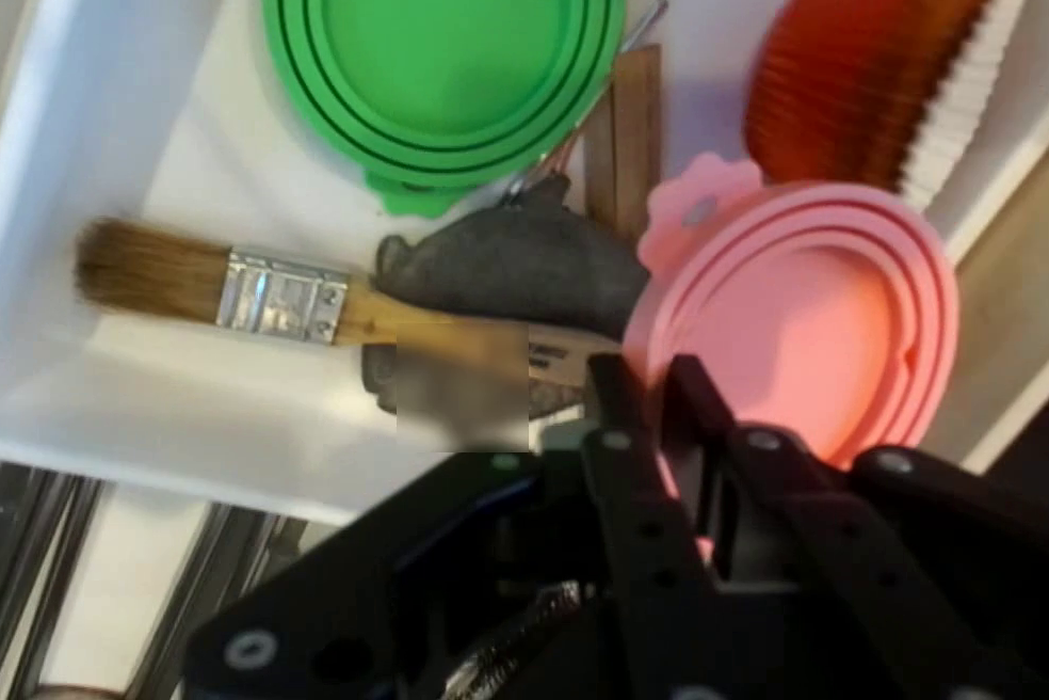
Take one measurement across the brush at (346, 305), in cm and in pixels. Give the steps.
Actual size ≈ 2.0 cm
Edge pixels: (338, 345), (353, 275)
Apparent size = sqrt((353 - 338)^2 + (345 - 275)^2) = 72 px
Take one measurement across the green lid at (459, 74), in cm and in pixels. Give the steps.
Actual size ≈ 8.1 cm
Edge pixels: (277, 74), (606, 74)
Apparent size = 606 - 277 = 329 px
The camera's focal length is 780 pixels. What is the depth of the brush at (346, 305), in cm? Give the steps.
Distance from the camera = focal length * actual size / apparent size = 780 * 2.0 / 72 = 21.7 cm
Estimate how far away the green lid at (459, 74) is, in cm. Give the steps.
Distance from the camera = focal length * actual size / apparent size = 780 * 8.1 / 329 = 19.2 cm
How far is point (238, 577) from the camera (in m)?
0.272
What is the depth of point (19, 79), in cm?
14.4
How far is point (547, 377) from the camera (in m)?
0.245
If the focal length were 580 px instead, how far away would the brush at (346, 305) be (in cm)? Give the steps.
Distance from the camera = focal length * actual size / apparent size = 580 * 2.0 / 72 = 16.1 cm
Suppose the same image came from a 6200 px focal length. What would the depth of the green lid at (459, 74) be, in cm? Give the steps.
Distance from the camera = focal length * actual size / apparent size = 6200 * 8.1 / 329 = 152.6 cm
